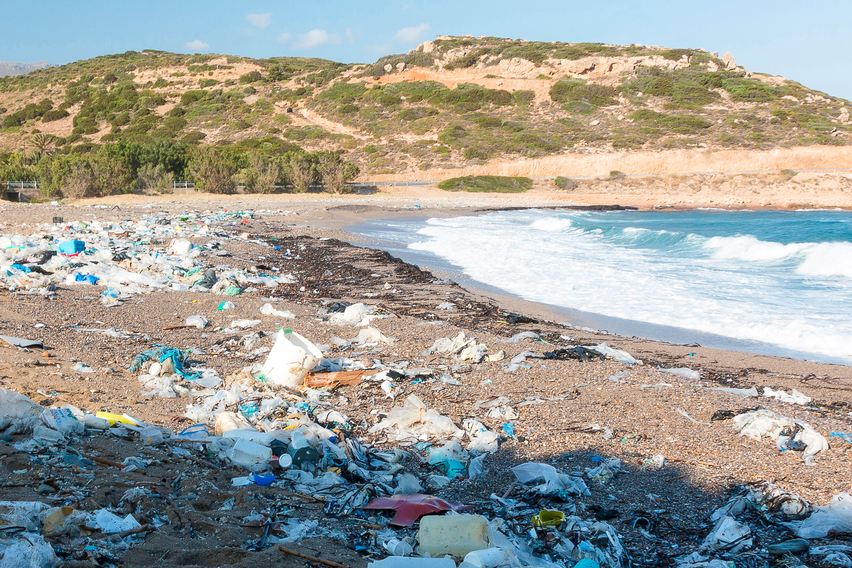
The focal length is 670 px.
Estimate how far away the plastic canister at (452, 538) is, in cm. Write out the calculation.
Edge pixels: (417, 536), (486, 534)
Real size ≈ 34.5 cm
Apparent size = √((486 - 417)² + (536 - 534)²) = 69 px
Distance from the camera = focal length · real size / apparent size = 670 · 34.5 / 69 = 335.0 cm
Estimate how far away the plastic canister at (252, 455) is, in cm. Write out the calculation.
Edge pixels: (228, 452), (269, 465)
Real size ≈ 28.0 cm
Apparent size = √((269 - 228)² + (465 - 452)²) = 43 px
Distance from the camera = focal length · real size / apparent size = 670 · 28.0 / 43 = 436.3 cm
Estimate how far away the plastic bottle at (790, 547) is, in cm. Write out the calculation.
Edge pixels: (768, 551), (809, 544)
Real size ≈ 21.6 cm
Apparent size = √((809 - 768)² + (551 - 544)²) = 42 px
Distance from the camera = focal length · real size / apparent size = 670 · 21.6 / 42 = 344.6 cm
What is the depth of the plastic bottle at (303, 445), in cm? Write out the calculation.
Edge pixels: (298, 428), (314, 462)
Real size ≈ 25.0 cm
Apparent size = √((314 - 298)² + (462 - 428)²) = 38 px
Distance from the camera = focal length · real size / apparent size = 670 · 25.0 / 38 = 440.8 cm
